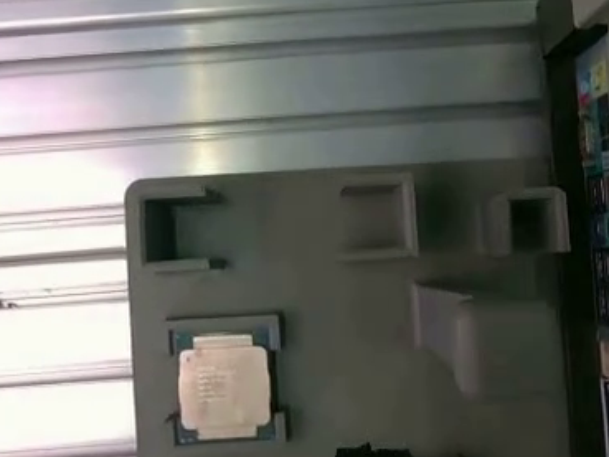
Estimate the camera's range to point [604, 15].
26.8 cm
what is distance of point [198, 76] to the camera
34.0 cm
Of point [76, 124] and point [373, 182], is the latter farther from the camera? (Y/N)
N
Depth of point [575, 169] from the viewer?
31.5 cm
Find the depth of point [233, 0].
34.2 cm
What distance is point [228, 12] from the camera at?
34.2 cm
